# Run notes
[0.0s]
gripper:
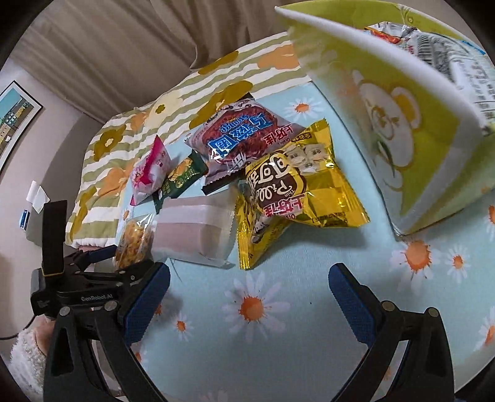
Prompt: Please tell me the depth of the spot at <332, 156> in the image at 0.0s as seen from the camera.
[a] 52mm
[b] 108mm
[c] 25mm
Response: [b] 108mm

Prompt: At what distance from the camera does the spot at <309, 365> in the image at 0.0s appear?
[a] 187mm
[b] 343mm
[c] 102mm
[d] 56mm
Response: [c] 102mm

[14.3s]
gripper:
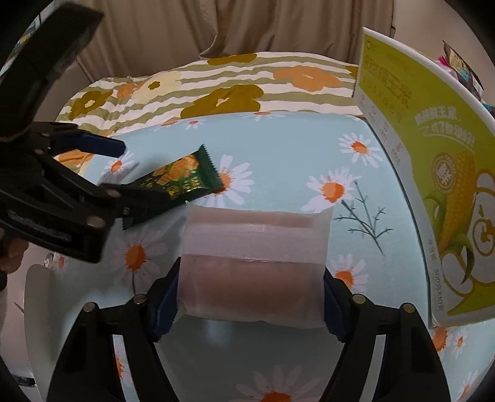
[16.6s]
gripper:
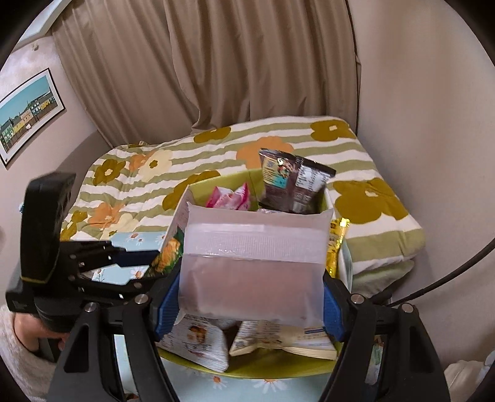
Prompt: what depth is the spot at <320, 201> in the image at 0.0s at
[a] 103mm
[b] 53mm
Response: [a] 103mm

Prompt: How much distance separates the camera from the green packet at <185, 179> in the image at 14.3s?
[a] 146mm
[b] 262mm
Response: [a] 146mm

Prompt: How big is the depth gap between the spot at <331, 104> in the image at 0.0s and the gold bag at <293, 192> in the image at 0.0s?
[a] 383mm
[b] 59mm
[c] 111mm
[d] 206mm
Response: [b] 59mm

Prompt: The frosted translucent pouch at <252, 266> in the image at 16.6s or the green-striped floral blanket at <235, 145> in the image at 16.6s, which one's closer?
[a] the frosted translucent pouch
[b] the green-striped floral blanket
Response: [a] the frosted translucent pouch

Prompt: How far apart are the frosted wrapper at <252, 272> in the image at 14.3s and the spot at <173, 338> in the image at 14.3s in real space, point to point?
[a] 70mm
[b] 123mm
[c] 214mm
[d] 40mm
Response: [a] 70mm

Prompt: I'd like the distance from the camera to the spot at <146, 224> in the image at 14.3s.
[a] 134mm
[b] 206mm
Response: [a] 134mm

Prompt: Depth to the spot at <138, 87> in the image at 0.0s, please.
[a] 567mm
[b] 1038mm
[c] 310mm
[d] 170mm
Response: [b] 1038mm

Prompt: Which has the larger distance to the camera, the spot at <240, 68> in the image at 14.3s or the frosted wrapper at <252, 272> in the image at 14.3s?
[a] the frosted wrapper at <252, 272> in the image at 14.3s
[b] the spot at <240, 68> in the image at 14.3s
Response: [b] the spot at <240, 68> in the image at 14.3s

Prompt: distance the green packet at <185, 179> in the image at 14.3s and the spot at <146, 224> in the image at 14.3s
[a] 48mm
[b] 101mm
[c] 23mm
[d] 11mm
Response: [a] 48mm

